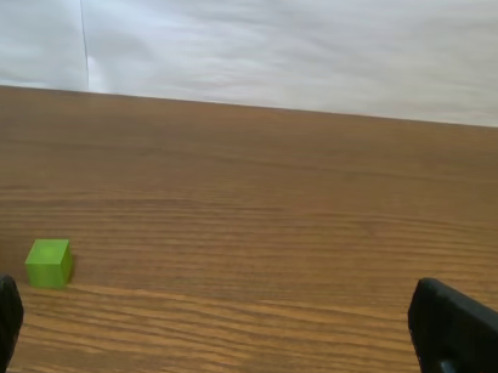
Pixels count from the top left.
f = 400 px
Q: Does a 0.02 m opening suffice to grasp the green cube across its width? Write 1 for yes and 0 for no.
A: 0
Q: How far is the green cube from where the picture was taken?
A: 0.299 m
